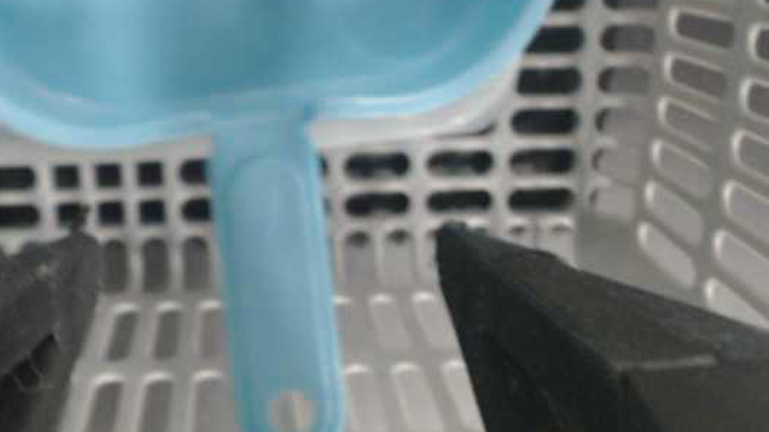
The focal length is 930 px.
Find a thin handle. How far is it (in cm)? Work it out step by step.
Location: (290, 392)
Opposite edges: (226, 298), (332, 286)
Span in pixels = sqrt((332 - 226)**2 + (298 - 286)**2) = 107 px
Physical span ~ 2.5 cm
Depth = focal length * physical span / span in pixels = 930 * 2.5 / 107 = 21.7 cm
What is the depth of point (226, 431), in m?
0.261
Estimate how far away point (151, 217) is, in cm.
32.5
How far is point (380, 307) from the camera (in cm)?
30.9
